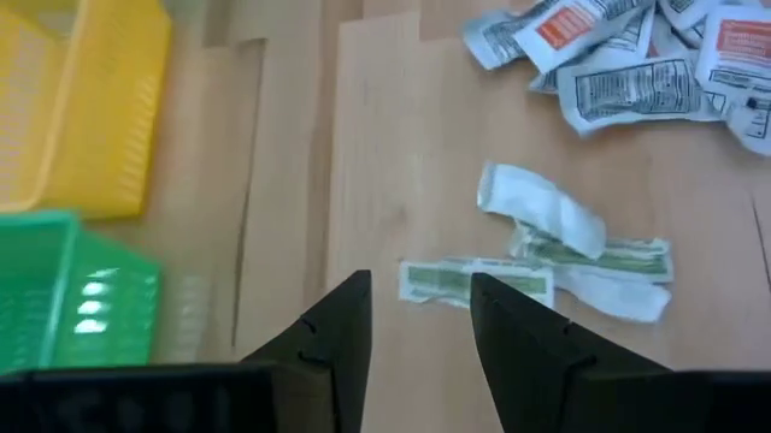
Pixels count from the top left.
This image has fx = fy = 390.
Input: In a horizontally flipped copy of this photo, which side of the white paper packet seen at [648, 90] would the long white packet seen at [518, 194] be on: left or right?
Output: Right
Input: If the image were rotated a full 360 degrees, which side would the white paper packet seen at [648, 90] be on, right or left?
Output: Right
